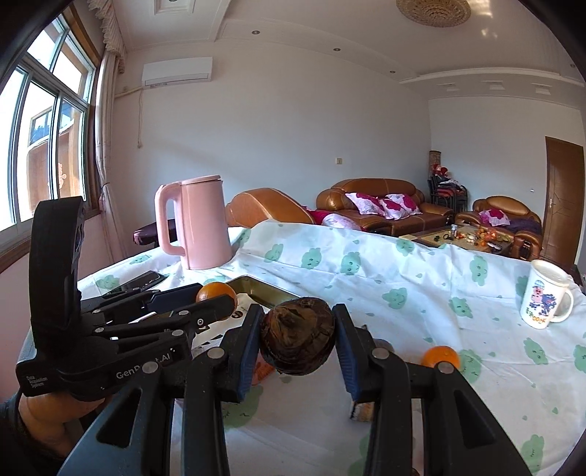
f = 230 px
(1) Tell me the distance between the camera and the brown fruit @ column 297, row 336. (in metres) Round it.
Solution: 0.1
(2) Tell me the distance between the camera and the spot at column 192, row 293. (in metres) Round it.
Solution: 0.2
(3) Tell me the distance between the camera and the spot at column 302, row 198. (in metres) Round it.
Solution: 2.8
(4) Tell me the distance between the camera and the spot at column 245, row 83. (in metres) Round it.
Solution: 2.1
